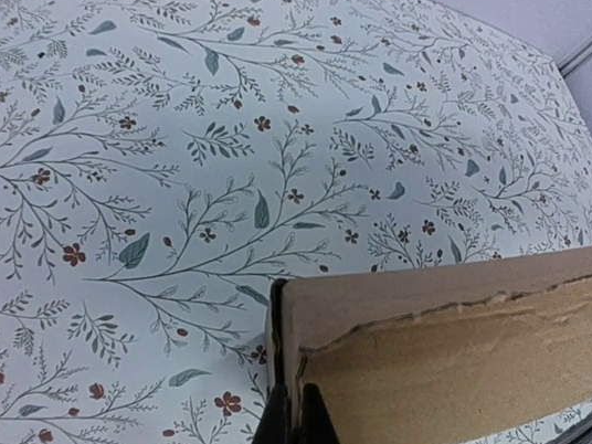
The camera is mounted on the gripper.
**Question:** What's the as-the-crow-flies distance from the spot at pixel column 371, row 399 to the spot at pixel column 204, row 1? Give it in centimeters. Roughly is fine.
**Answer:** Somewhere around 44 centimeters.

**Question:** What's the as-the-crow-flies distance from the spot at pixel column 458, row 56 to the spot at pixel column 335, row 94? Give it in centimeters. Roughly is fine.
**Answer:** Somewhere around 27 centimeters.

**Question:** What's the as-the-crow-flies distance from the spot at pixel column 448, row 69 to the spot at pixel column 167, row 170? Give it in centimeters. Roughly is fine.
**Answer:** Somewhere around 43 centimeters.

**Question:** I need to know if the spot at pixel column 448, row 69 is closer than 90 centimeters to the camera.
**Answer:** yes

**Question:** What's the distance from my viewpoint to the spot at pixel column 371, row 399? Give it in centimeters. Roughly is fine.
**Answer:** 11 centimeters from the camera.

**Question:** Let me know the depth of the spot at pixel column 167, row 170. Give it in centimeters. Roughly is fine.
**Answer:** Maybe 31 centimeters.

